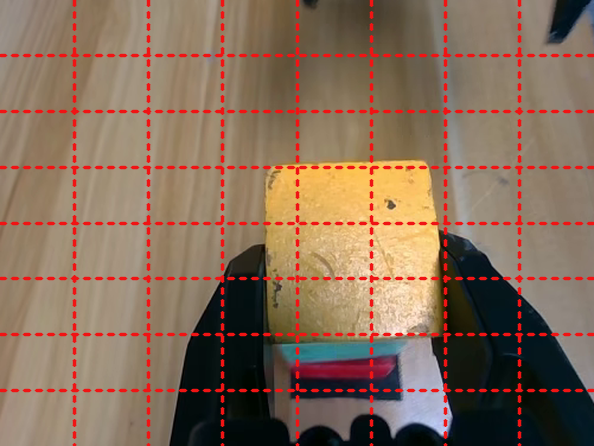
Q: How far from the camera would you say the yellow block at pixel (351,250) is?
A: about 10.1 cm
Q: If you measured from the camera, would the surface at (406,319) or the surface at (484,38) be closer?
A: the surface at (406,319)
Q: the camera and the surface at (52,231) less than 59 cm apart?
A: yes
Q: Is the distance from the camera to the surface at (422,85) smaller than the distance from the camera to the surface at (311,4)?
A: no
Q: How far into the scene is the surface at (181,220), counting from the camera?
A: about 24.9 cm
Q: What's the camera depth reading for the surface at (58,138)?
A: about 27.9 cm
